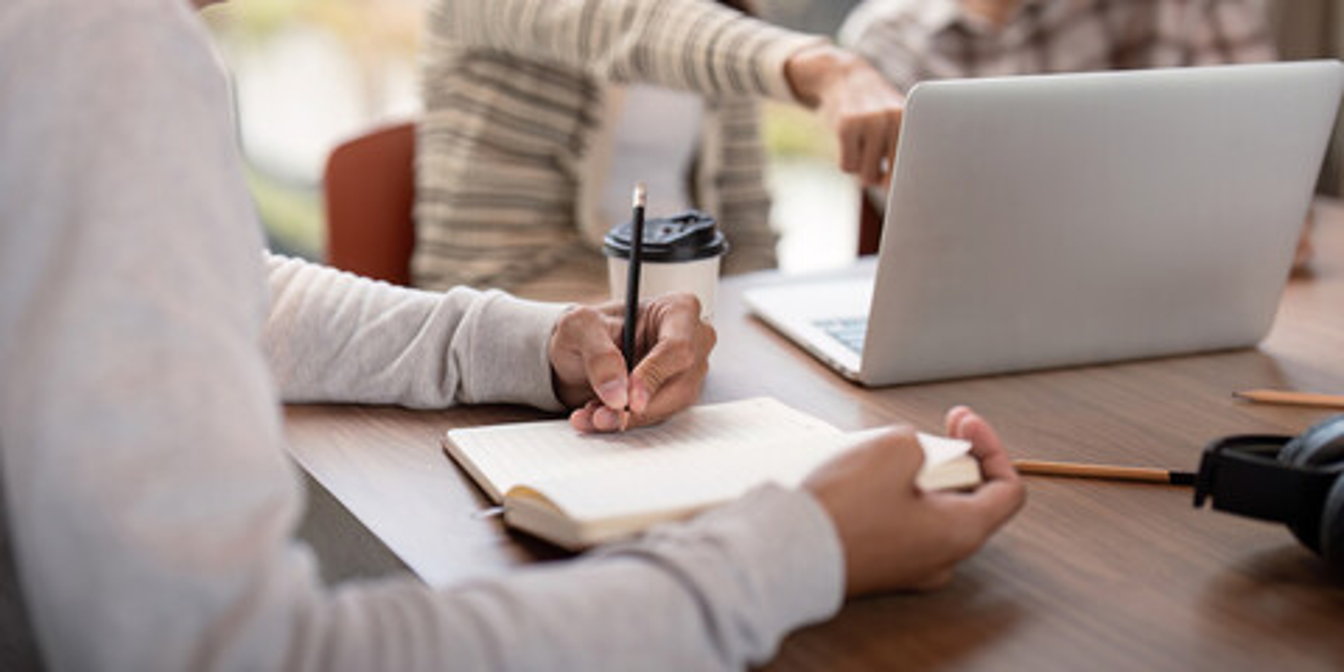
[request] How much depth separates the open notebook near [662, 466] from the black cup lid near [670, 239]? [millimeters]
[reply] about 237 millimeters
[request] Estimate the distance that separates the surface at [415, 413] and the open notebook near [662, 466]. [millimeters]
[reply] about 215 millimeters
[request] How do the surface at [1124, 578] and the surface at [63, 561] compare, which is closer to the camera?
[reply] the surface at [63, 561]
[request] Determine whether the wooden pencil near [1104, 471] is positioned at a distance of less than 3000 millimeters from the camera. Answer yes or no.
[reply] yes
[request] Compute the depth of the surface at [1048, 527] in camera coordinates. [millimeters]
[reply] about 1164 millimeters
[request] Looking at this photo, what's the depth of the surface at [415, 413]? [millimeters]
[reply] about 1311 millimeters
